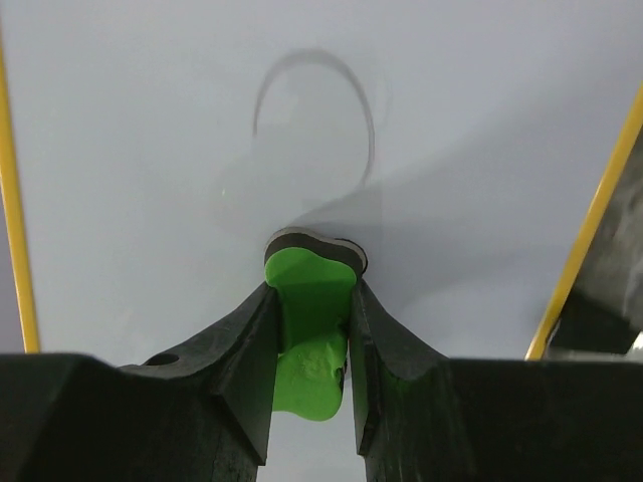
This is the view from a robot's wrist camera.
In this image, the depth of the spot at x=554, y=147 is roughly 14.3 centimetres.
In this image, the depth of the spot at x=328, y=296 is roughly 13.8 centimetres.
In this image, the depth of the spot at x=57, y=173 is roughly 13.4 centimetres.
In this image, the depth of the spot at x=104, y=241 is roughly 14.4 centimetres.
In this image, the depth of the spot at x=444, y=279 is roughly 16.4 centimetres.
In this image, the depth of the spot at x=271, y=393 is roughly 11.7 centimetres.
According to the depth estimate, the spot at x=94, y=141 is 13.2 centimetres from the camera.
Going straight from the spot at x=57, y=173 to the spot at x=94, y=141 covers 1.8 centimetres.
